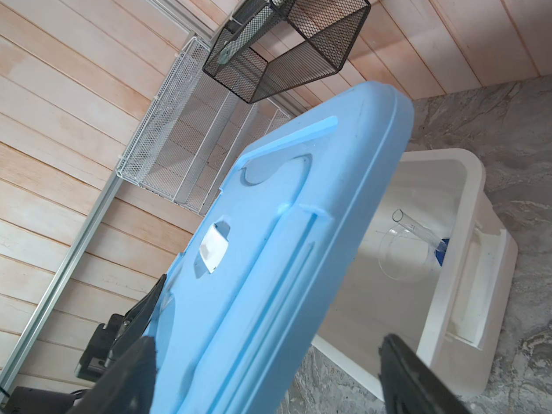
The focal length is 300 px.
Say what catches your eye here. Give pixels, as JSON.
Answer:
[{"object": "clear round petri dish", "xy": [391, 261]}]

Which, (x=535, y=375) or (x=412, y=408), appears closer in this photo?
(x=412, y=408)

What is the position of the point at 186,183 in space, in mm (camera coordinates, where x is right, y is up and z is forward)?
(-218, 55, 703)

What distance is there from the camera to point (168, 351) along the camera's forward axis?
20.6 centimetres

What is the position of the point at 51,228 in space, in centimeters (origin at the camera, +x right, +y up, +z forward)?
(-51.7, -4.6, 66.6)

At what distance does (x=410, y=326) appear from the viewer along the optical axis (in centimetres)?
44.9

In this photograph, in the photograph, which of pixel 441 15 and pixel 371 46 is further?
pixel 371 46

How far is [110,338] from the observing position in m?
0.33

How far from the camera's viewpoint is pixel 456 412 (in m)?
0.07

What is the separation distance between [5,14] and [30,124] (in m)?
0.21

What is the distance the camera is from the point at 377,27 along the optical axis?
502mm

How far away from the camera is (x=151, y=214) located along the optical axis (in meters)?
0.76

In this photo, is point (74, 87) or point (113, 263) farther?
point (113, 263)

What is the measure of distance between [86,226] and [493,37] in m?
0.84

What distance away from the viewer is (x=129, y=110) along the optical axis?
0.70 m

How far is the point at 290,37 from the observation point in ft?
2.08

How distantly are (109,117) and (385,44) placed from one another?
62.9cm

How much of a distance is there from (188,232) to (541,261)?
72.2 cm
